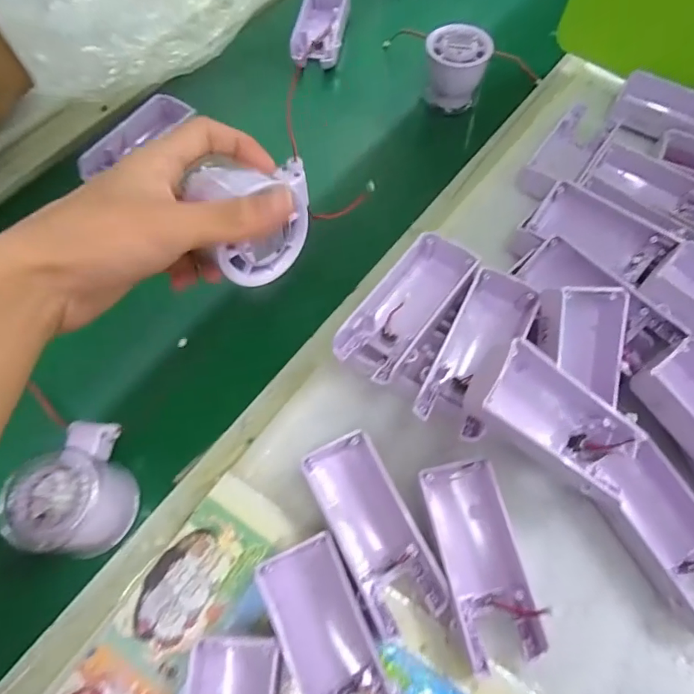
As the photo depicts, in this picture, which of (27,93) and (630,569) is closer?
(630,569)

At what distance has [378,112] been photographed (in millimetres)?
520

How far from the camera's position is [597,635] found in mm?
274

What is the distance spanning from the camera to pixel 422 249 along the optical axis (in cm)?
33.4

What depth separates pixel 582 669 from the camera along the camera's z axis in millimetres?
268

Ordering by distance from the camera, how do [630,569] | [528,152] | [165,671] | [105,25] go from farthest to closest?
[105,25] > [528,152] > [630,569] > [165,671]

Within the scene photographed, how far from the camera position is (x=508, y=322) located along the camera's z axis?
331 millimetres

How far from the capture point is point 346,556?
266mm

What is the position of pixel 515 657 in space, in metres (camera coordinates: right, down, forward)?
(0.095, 0.175, 0.269)

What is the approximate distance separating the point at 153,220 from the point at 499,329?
0.233 m

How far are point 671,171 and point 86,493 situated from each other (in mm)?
484

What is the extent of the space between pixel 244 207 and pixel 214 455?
0.177 m

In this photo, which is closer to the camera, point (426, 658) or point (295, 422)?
point (426, 658)

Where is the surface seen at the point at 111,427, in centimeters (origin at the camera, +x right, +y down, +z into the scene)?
(-15.1, 5.1, 30.7)

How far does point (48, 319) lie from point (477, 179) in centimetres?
34.7

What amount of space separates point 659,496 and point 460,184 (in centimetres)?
28.2

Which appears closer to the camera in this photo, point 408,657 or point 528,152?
point 408,657

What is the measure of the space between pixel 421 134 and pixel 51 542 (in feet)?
1.590

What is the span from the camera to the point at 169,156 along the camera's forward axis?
9.27 inches

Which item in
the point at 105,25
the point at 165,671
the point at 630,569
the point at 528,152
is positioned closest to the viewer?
the point at 165,671

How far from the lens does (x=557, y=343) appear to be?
0.943ft

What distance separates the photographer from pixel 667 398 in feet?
0.920

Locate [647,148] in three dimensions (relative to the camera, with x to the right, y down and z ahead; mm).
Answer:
(271, -179, 432)
